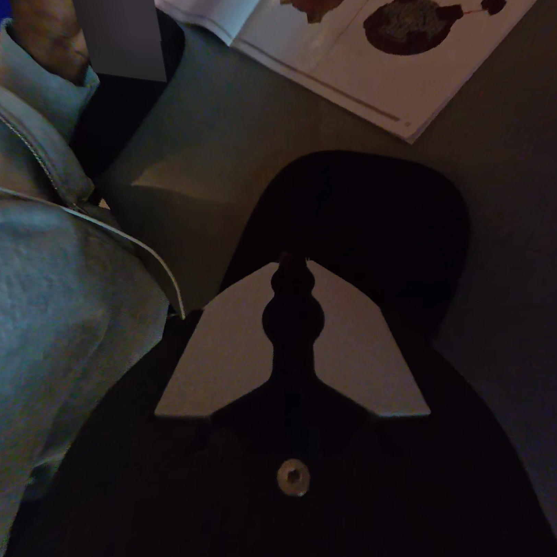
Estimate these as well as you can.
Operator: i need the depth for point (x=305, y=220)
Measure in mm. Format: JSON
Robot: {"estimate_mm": 162}
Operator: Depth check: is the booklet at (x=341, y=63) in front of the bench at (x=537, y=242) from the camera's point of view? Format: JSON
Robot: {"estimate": false}
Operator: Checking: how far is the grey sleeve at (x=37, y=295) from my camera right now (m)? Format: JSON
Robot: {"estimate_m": 0.168}
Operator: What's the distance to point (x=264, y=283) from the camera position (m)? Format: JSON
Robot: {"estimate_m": 0.108}
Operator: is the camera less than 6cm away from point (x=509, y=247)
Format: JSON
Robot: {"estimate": false}
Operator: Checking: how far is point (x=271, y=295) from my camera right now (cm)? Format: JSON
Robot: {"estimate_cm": 10.2}
